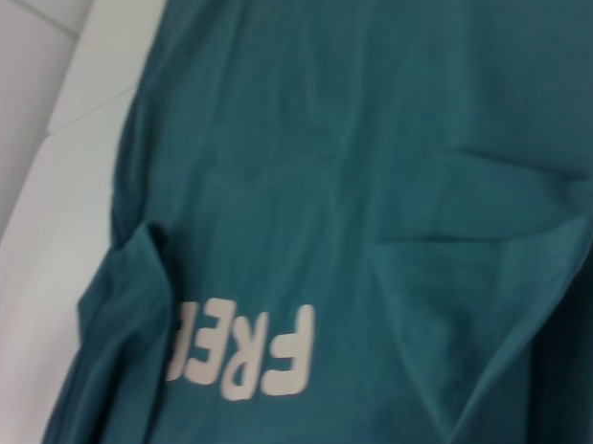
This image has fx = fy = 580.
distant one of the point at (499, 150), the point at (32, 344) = The point at (32, 344).
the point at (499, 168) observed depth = 10.1 in.
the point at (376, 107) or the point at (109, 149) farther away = The point at (109, 149).
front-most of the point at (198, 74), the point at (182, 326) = The point at (182, 326).
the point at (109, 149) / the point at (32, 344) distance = 8.7 in.
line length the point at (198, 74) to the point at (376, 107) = 10.4 in.
